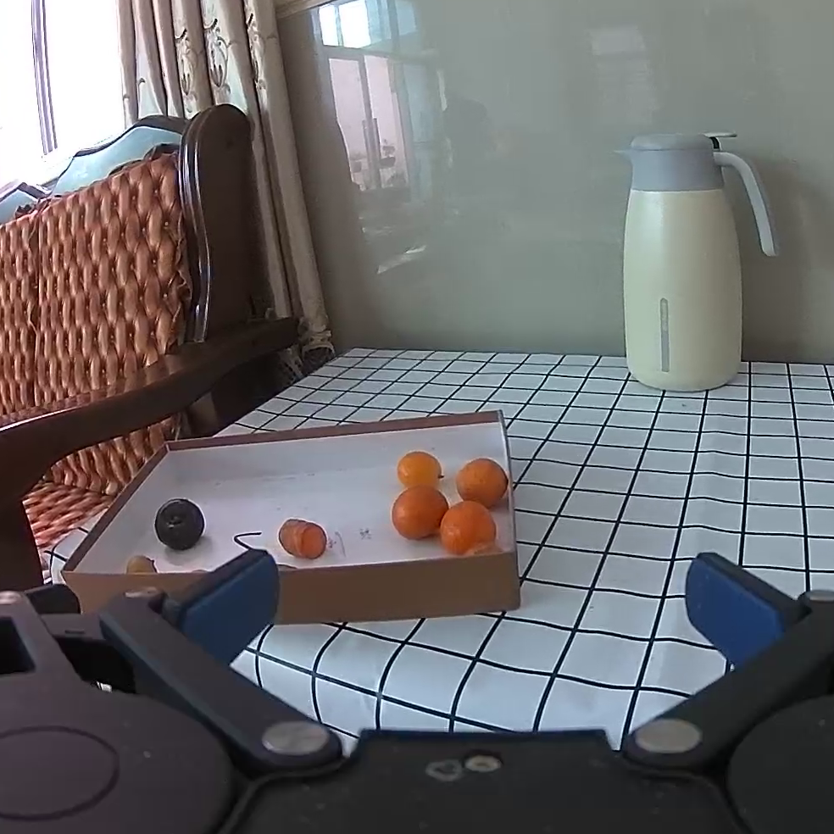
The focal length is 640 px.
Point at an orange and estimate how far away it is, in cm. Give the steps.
Location: (416, 511)
Endpoints: (391, 512), (446, 512)
Apparent size = 446 - 391 = 55 px
True size ≈ 3.9 cm
Depth = focal length × true size / apparent size = 640 × 3.9 / 55 = 45.4 cm
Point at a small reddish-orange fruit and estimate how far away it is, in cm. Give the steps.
Location: (468, 526)
Endpoints: (440, 538), (490, 515)
Apparent size = √((490 - 440)² + (538 - 515)²) = 55 px
True size ≈ 3.8 cm
Depth = focal length × true size / apparent size = 640 × 3.8 / 55 = 44.2 cm
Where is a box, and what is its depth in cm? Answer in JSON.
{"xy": [327, 476], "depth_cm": 57.3}
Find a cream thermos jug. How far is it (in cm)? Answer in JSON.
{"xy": [680, 266], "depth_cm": 62.0}
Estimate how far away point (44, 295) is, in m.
0.971
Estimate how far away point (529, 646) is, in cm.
35.6
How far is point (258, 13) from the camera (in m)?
0.771
